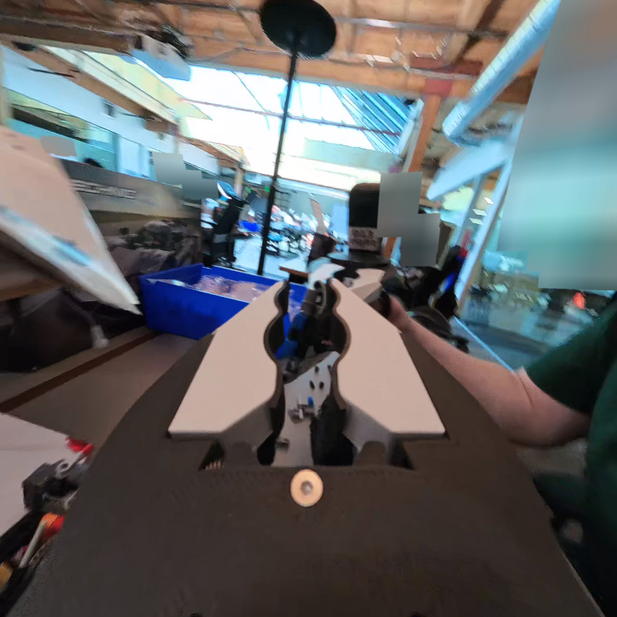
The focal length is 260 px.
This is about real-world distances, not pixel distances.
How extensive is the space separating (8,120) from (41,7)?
180.6cm

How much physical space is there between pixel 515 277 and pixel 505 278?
11.5cm

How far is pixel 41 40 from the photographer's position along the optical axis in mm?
4091

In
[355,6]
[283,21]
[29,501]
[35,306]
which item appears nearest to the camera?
[29,501]

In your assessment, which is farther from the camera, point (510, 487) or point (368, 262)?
point (368, 262)

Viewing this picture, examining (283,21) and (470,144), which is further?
(470,144)

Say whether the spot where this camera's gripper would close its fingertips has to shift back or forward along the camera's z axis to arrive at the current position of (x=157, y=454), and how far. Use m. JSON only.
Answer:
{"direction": "back", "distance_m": 0.093}

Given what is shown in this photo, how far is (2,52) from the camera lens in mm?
4342

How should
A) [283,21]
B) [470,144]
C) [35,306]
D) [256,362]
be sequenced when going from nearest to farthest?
[256,362], [35,306], [283,21], [470,144]

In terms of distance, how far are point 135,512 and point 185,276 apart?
0.61 meters

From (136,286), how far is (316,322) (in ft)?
1.47

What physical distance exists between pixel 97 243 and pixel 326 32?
1.65 metres

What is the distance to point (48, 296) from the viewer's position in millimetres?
334

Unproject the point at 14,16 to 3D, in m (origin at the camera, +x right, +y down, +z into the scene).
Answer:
(-4.556, -4.526, 4.013)

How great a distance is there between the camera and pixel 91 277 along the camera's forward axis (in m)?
0.24

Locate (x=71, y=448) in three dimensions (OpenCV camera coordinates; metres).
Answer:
(-0.183, 0.107, 0.199)

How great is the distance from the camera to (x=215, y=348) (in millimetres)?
87

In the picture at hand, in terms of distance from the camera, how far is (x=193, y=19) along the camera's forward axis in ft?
12.08

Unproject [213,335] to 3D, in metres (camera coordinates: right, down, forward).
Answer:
(-0.034, 0.010, 0.093)

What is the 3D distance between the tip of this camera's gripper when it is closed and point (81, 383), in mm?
361

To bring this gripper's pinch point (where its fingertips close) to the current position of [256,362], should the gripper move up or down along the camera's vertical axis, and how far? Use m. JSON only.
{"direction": "down", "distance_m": 0.033}

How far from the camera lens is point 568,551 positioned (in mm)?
314

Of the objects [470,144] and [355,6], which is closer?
[355,6]

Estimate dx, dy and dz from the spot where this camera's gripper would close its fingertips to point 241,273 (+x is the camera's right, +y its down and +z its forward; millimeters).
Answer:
(-168, -72, 495)

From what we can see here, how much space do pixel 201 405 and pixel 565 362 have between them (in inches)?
17.99

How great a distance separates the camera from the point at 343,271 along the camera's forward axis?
0.887 ft

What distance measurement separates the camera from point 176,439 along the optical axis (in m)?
0.06
